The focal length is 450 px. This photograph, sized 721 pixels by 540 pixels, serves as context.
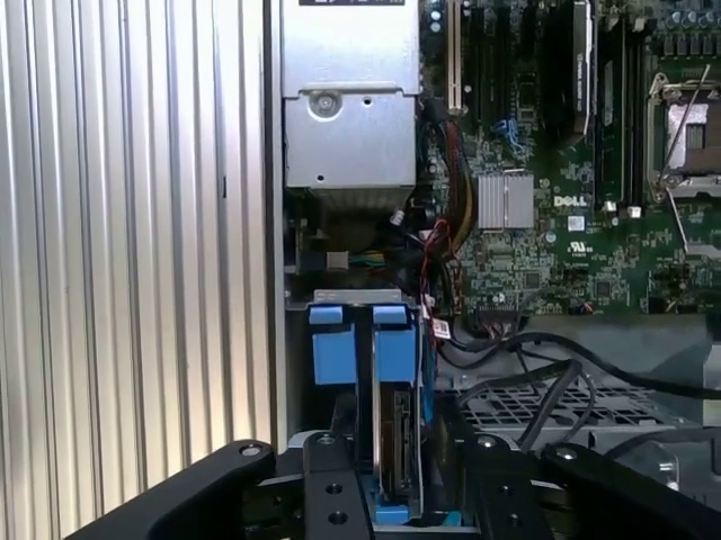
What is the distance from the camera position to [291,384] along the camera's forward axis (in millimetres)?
225

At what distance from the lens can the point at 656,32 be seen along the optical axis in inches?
13.71

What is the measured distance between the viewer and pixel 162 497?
8.7 centimetres

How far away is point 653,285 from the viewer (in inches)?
14.17

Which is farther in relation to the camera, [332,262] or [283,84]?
[332,262]

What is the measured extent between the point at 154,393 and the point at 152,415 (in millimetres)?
20

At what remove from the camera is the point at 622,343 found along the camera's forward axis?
373mm

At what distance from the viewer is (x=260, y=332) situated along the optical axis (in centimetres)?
38.7

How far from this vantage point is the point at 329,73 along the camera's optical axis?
210 mm

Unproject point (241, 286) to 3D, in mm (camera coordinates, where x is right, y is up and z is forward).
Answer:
(-102, -9, 385)

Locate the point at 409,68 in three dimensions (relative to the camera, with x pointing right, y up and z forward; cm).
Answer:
(2.4, 9.9, 21.1)

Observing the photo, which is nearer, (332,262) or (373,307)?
(373,307)

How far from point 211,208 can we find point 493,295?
24.7 cm

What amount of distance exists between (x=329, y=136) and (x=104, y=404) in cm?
32.3

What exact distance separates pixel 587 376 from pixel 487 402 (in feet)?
0.314

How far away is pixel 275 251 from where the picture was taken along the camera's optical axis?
0.212m

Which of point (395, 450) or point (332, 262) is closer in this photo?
point (395, 450)
